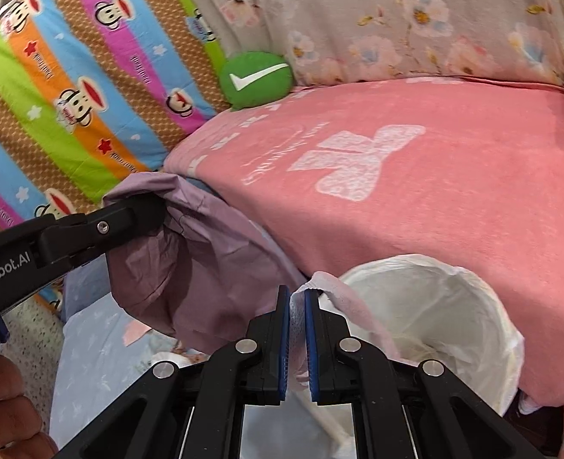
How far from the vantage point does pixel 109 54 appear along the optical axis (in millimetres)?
718

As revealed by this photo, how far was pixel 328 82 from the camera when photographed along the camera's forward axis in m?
1.025

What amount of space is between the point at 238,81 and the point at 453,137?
1.013 m

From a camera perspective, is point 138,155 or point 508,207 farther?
point 138,155

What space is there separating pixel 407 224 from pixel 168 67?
1148 mm

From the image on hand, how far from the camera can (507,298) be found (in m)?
0.211

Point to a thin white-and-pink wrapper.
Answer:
[331, 286]

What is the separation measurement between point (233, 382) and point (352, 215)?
348 millimetres

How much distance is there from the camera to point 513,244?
226mm

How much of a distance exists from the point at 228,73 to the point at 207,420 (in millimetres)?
1341

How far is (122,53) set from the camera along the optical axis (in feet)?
2.488

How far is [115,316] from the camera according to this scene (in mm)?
498

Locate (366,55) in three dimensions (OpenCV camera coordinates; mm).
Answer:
(296, -632, 781)

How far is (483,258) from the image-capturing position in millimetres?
240

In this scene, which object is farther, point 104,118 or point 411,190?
point 104,118

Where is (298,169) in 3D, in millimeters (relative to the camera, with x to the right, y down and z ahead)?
(32, -121, 528)

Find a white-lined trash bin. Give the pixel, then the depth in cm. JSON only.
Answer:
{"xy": [489, 307], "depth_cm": 22.1}

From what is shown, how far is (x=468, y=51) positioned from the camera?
1.641ft

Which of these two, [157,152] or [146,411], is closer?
[146,411]
